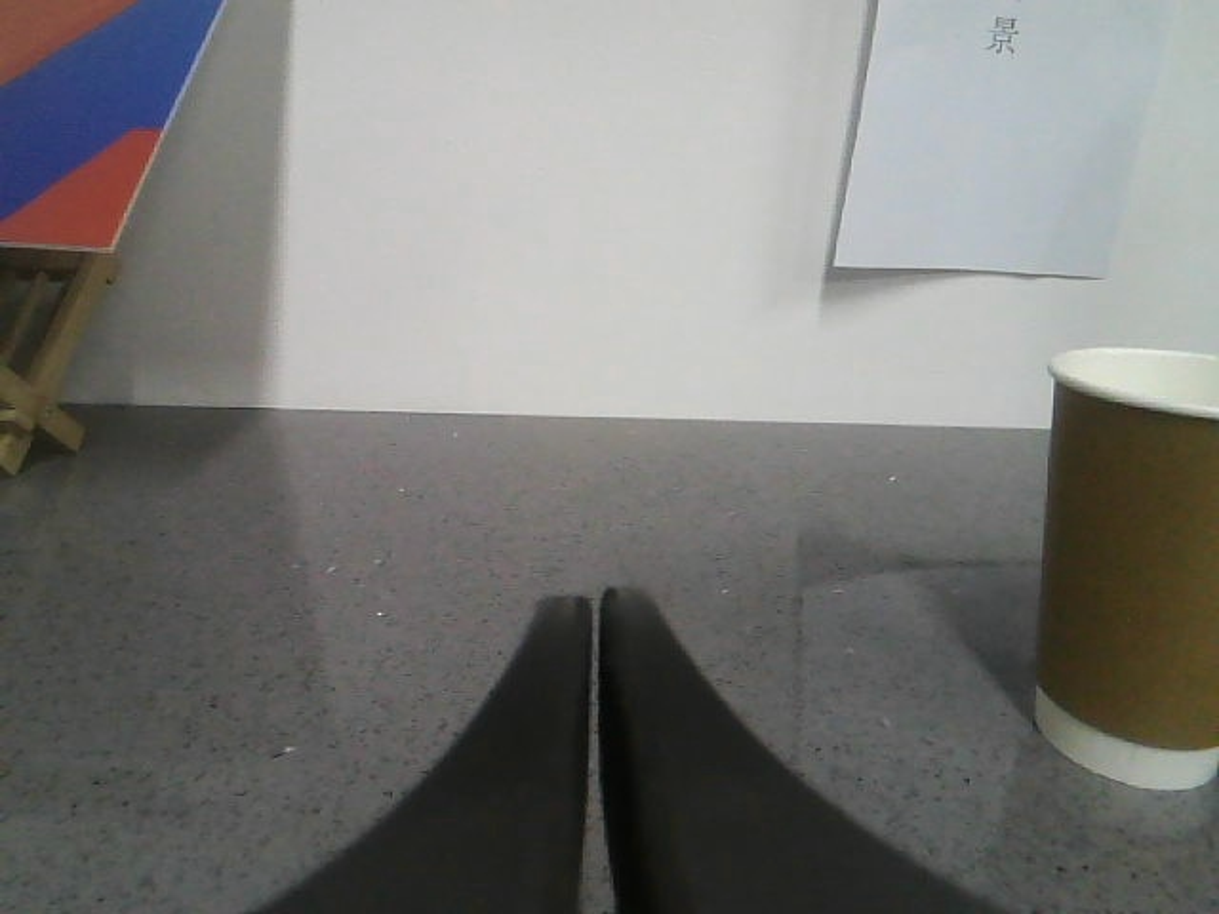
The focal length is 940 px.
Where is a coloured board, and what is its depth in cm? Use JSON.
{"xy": [58, 229], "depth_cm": 42.2}
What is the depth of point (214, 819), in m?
0.28
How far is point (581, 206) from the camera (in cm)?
66.2
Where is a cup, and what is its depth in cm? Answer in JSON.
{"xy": [1134, 564], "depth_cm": 29.6}
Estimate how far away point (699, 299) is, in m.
0.68
